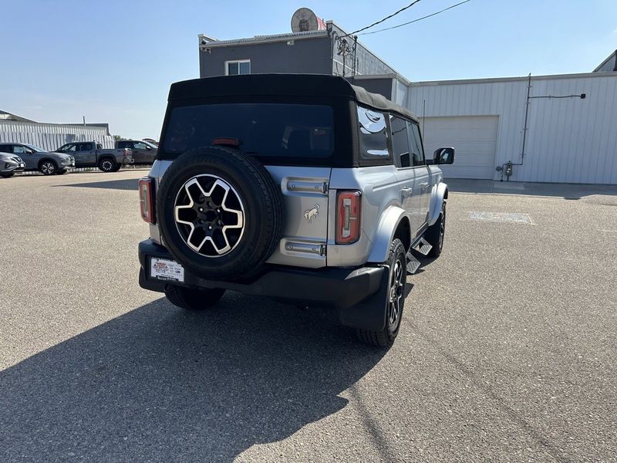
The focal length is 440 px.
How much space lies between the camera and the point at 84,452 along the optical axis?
223cm

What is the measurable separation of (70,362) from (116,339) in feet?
1.35

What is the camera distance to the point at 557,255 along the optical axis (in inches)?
254

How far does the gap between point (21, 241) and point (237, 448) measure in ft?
20.2

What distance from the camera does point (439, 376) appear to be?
3.03m

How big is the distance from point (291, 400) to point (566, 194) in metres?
14.6

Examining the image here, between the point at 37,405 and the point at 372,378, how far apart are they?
2086 mm

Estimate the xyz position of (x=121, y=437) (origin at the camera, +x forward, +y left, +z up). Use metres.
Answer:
(2.36, 1.00, -1.10)

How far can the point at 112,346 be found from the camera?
11.2 ft

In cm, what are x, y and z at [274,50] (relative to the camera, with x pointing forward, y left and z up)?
(1933, 150, 792)

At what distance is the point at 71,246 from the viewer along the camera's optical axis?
653 cm

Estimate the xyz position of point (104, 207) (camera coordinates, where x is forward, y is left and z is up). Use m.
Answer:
(10.28, 4.75, 0.55)

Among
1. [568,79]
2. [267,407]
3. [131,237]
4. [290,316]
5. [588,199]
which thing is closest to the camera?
[267,407]

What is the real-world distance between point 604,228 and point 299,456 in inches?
338

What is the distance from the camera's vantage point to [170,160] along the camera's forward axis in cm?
343

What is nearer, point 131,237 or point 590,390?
point 590,390

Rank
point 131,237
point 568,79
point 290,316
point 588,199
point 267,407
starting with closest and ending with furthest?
point 267,407, point 290,316, point 131,237, point 588,199, point 568,79

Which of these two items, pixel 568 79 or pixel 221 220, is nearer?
pixel 221 220

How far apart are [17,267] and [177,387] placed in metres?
3.82

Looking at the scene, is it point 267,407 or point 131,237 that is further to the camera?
point 131,237

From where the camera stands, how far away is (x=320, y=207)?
284 cm

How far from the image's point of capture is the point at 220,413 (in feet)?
8.51

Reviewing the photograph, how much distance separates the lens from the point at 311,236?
9.50 ft
